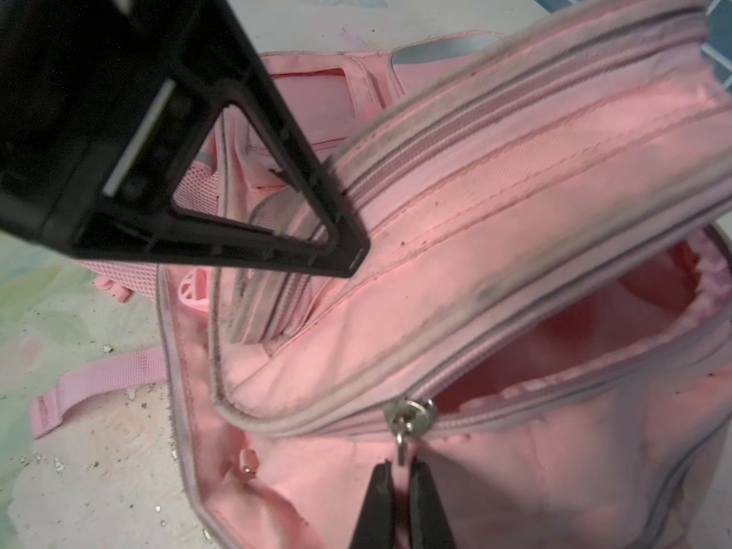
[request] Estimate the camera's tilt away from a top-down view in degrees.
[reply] 27
